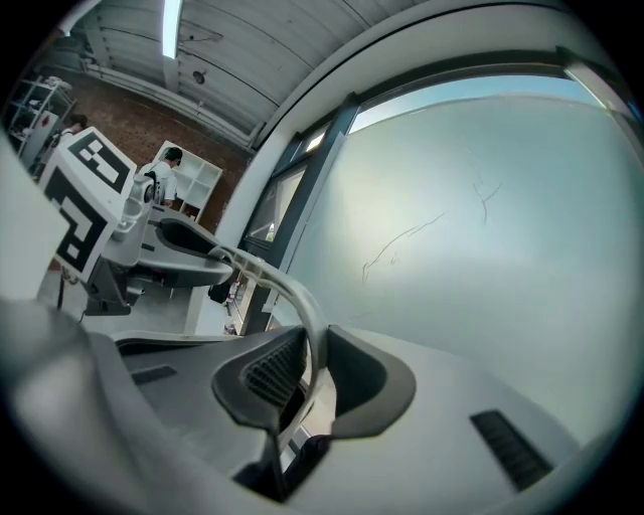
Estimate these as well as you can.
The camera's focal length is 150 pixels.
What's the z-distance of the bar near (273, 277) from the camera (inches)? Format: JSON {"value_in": 4.4}
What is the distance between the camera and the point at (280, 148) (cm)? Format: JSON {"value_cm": 158.0}
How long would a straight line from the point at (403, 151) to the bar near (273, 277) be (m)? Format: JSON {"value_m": 0.728}
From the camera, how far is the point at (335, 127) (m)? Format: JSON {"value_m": 0.880}
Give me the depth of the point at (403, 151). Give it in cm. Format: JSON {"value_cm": 53.0}
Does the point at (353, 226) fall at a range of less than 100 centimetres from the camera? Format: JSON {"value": true}
